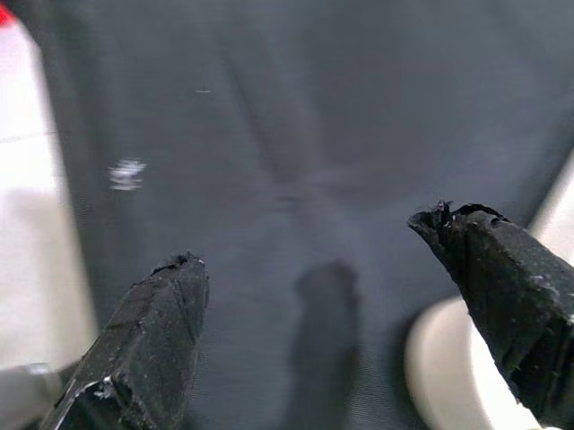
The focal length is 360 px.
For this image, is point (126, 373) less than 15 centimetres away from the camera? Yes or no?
yes

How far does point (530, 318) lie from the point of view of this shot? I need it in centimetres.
6.6 centimetres

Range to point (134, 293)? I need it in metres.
0.080 metres

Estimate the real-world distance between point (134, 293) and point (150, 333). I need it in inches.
0.6 inches

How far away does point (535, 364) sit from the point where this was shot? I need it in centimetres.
6.7 centimetres

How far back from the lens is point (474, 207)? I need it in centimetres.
9.7 centimetres

